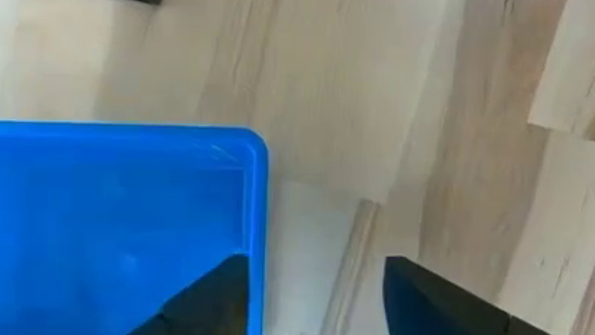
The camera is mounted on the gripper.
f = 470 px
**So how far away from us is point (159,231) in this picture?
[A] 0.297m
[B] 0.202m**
B

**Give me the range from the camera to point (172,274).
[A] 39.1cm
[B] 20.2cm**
B

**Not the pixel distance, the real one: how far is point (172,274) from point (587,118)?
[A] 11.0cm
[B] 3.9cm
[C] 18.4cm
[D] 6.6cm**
C

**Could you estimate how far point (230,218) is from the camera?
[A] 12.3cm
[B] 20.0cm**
B

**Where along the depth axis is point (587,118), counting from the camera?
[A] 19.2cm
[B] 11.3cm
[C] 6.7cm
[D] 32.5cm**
A

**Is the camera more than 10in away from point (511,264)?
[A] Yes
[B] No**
B

